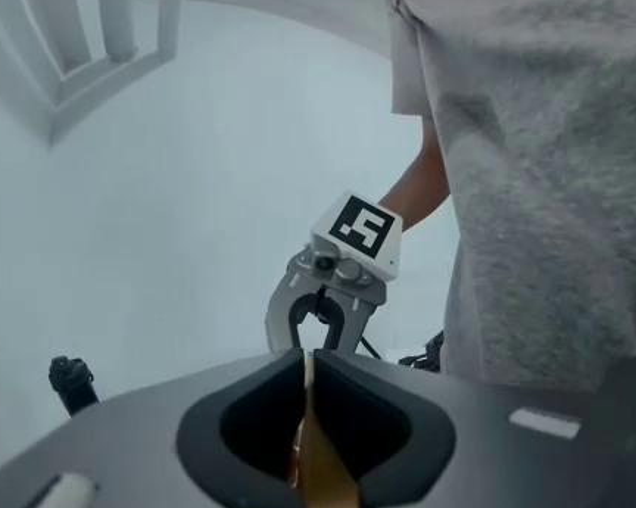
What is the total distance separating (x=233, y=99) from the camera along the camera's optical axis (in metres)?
0.849

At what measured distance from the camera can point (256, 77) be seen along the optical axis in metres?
0.903

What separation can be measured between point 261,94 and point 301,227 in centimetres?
69.2

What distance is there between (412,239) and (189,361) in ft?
3.891

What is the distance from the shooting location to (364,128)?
1227 millimetres

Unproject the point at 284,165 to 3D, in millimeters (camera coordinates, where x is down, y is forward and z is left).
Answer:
(-411, 974, 152)

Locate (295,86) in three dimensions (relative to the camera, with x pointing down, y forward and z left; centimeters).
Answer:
(-90.4, 100.8, 11.5)

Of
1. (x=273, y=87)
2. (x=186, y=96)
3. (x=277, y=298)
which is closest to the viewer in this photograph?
(x=277, y=298)

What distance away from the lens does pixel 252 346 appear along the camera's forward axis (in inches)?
34.80

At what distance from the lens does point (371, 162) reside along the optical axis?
4.054 ft

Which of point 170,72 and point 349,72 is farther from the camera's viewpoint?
point 349,72

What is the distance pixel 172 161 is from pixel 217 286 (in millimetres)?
532

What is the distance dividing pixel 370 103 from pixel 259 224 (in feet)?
3.629

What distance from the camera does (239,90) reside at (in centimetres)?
86.0

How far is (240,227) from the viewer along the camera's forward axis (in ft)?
2.867

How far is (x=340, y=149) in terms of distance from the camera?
113.7 cm

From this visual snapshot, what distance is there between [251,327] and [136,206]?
65.9cm

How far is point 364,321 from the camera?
0.209 m

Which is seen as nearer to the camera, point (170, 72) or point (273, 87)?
point (170, 72)

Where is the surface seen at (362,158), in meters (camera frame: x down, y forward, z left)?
(-0.552, 1.208, -0.264)

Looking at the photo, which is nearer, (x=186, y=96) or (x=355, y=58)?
(x=186, y=96)

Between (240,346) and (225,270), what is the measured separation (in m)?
0.327

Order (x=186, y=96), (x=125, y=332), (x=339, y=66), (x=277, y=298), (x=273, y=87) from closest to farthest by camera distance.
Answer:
(x=277, y=298), (x=125, y=332), (x=186, y=96), (x=273, y=87), (x=339, y=66)
